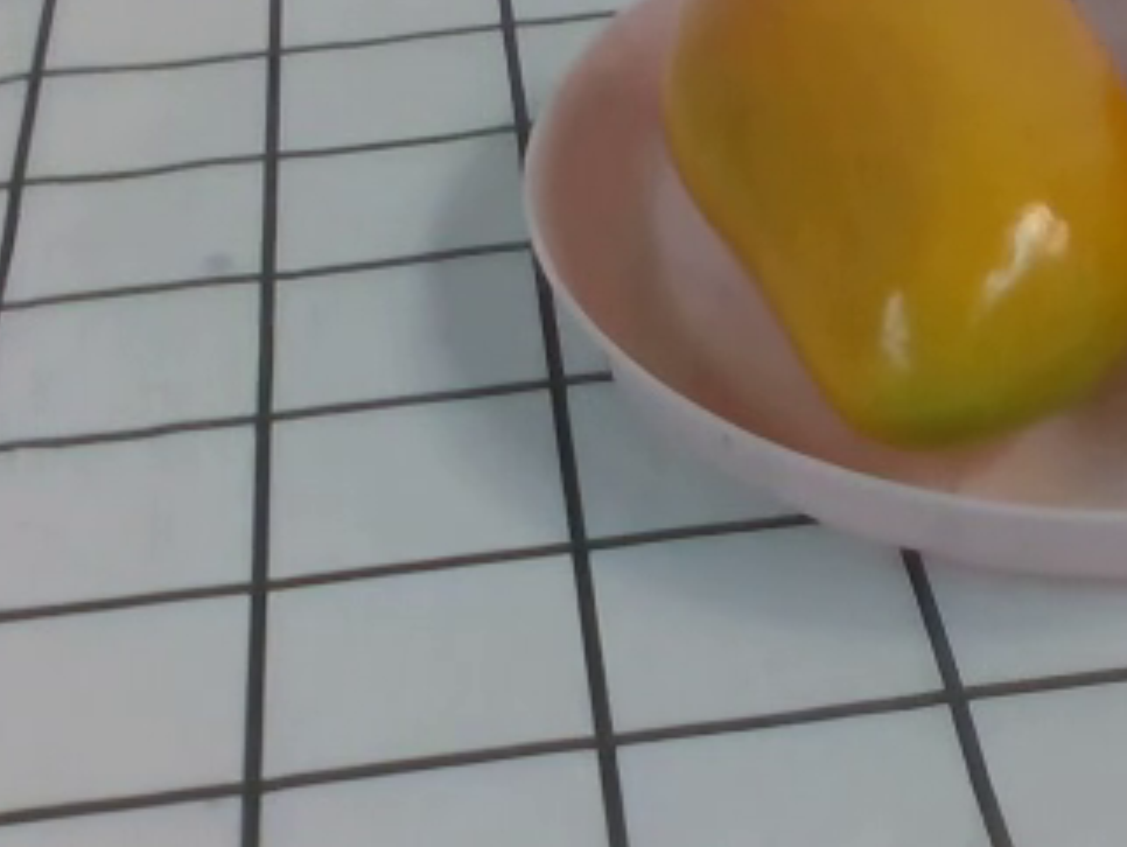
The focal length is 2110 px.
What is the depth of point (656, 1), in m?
0.387
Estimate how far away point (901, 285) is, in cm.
28.6
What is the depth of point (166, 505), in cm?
32.9
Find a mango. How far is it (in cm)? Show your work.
Pixel: (897, 124)
Opposite edges: (746, 268), (1092, 35)
Size in pixels = √((1092 − 746)² + (268 − 35)²) = 417 px
True size ≈ 6.1 cm
Depth = focal length × true size ÷ size in pixels = 2110 × 6.1 ÷ 417 = 30.9 cm
